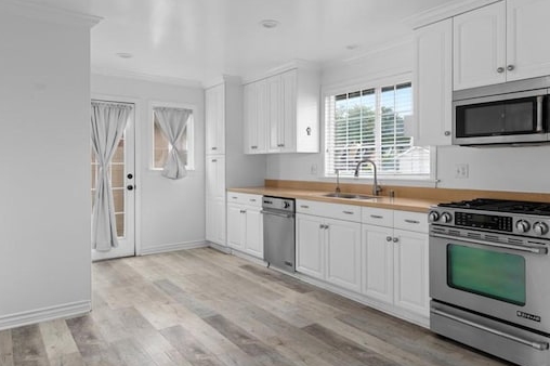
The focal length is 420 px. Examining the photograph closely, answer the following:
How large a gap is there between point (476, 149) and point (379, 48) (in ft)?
4.71

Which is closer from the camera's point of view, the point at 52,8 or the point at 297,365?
the point at 297,365

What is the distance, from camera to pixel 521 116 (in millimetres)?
2769

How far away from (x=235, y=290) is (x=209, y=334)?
40.3 inches

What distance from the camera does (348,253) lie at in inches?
149

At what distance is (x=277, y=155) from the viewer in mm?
5884

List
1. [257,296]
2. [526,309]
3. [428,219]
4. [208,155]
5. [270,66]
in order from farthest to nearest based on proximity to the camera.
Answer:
[208,155]
[270,66]
[257,296]
[428,219]
[526,309]

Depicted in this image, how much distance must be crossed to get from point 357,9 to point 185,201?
3.78m

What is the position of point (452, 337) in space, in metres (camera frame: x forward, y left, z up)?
(2.90, -1.21, -1.05)

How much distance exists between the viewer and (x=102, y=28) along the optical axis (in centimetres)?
374

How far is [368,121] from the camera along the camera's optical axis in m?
4.55

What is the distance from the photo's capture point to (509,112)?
9.28ft

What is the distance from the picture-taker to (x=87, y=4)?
3.17m

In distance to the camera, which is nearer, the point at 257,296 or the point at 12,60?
the point at 12,60

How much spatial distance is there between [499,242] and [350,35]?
7.42 feet

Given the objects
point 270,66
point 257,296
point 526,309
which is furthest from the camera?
point 270,66

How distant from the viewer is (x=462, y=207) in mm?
2846

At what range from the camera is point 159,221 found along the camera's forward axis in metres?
5.85

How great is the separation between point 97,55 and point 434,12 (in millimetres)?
3508

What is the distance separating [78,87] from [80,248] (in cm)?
132

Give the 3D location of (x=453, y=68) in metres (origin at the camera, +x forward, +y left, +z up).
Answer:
(3.16, -1.35, 0.87)

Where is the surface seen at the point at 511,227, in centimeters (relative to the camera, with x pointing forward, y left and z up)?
(255, -143, -27)
